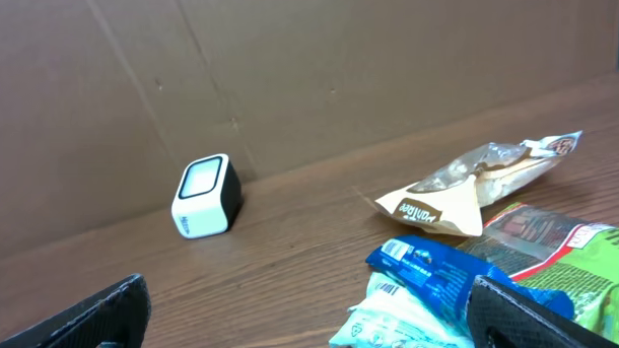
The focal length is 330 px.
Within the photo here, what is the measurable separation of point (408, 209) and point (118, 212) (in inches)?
25.17

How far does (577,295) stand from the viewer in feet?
0.663

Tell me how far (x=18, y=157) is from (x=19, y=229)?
189 millimetres

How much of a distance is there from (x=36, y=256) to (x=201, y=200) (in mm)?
482

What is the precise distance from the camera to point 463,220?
302mm

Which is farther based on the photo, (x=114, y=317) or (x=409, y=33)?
(x=409, y=33)

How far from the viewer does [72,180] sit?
2.249 feet

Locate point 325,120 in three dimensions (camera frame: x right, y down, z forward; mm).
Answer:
(30, -101, 620)

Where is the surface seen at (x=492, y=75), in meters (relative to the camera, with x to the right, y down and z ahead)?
(0.322, -0.173, 0.577)

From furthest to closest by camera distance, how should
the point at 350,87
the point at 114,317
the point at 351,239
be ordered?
the point at 350,87, the point at 351,239, the point at 114,317

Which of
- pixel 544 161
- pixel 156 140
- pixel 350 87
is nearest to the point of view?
pixel 544 161

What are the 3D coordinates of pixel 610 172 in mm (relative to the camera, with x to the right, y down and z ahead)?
(327, -1, 358)

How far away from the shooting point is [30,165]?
67.4cm

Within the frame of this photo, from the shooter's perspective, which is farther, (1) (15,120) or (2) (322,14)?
(1) (15,120)

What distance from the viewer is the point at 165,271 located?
477 millimetres

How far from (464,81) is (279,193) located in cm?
38.2

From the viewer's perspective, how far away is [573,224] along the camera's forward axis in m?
0.258

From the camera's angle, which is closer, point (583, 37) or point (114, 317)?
point (114, 317)

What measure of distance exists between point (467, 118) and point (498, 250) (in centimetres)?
37.4

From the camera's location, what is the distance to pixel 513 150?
1.090 ft

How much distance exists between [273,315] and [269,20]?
0.455 meters

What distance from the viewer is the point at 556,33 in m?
0.545

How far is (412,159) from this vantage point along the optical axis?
1.727 ft
